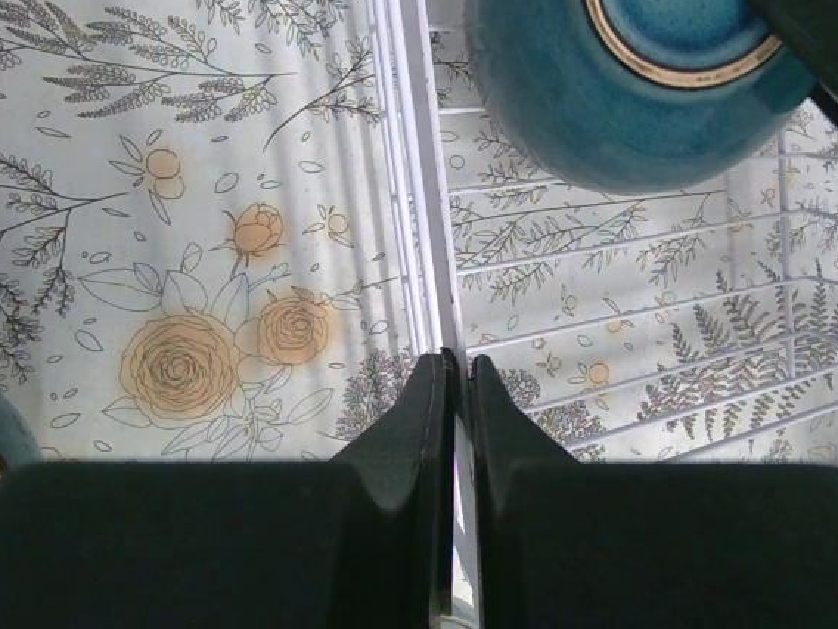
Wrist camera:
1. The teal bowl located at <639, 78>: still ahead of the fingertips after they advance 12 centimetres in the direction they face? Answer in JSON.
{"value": false}
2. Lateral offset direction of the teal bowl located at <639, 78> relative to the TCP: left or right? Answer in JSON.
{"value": "right"}
